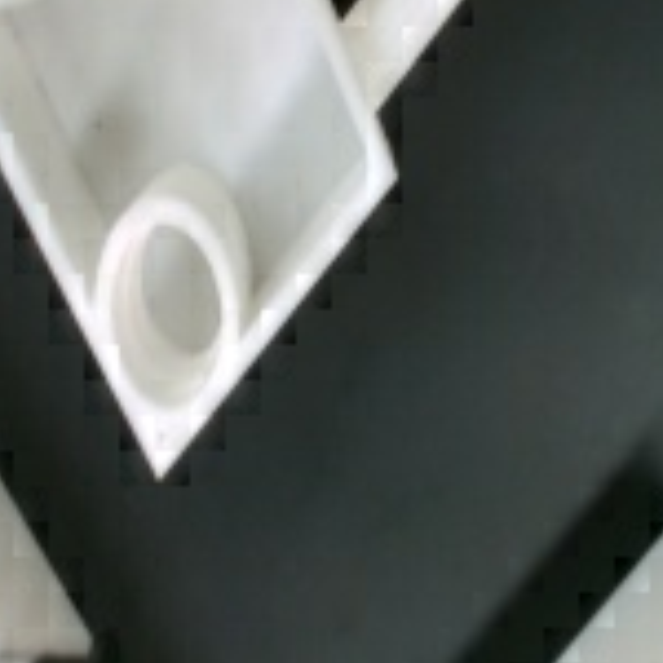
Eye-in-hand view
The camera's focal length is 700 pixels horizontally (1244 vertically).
What is the distance between the camera and the spot at [161, 514]? Tell me briefly.
Answer:
Depth: 0.205 metres.
Depth of the spot at [461, 492] from the viewer? Tell me briefly.
Answer:
Estimated at 0.202 metres.
distance camera the spot at [95, 134]
Tell me briefly.
Answer:
Roughly 0.186 metres.
Please report the distance between the lens and the spot at [192, 638]. Answer in a sentence.
Answer:
I'd say 0.212 metres.
how far is it the spot at [461, 492] to the spot at [192, 638]
Tell me briefly.
Answer:
Roughly 0.084 metres.
Camera distance of the spot at [590, 621]? Answer in a sentence.
Answer:
That's 0.208 metres.
Range to the spot at [581, 590]? Answer in a sentence.
Answer:
That's 0.206 metres.
Find the distance between the spot at [72, 2] and the camera. Tell me briefly.
Answer:
0.181 metres.
